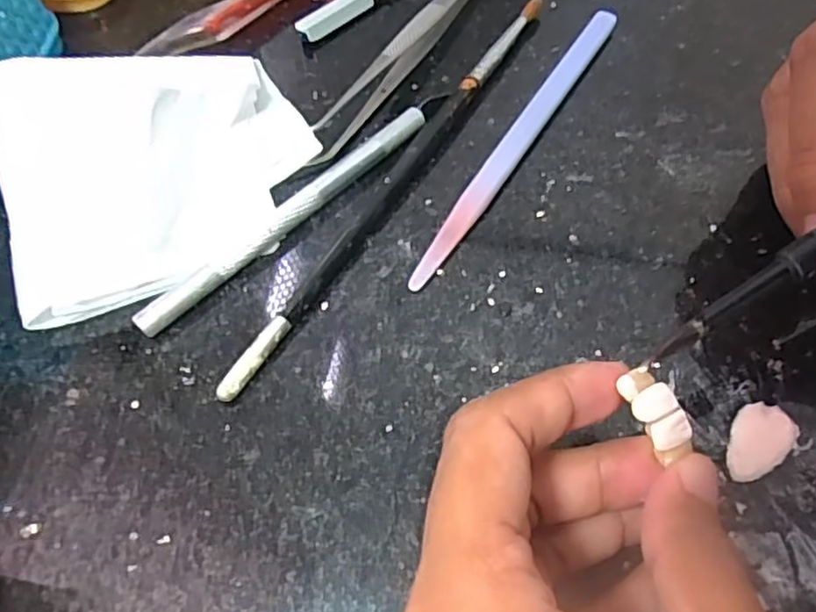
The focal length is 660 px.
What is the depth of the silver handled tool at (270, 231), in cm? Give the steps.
Edge pixels: (140, 331), (443, 101)
True size parallel to the image plane ~ 12.4 cm
Size in the image = sqrt((443 - 140)**2 + (331 - 101)**2) = 380 px
Depth = focal length * true size / size in the image = 660 * 12.4 / 380 = 21.5 cm
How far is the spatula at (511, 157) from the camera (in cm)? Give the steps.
Edge pixels: (608, 11), (411, 291)
True size parallel to the image plane ~ 12.0 cm
Size in the image = sqrt((608 - 411)**2 + (291 - 11)**2) = 342 px
Depth = focal length * true size / size in the image = 660 * 12.0 / 342 = 23.2 cm
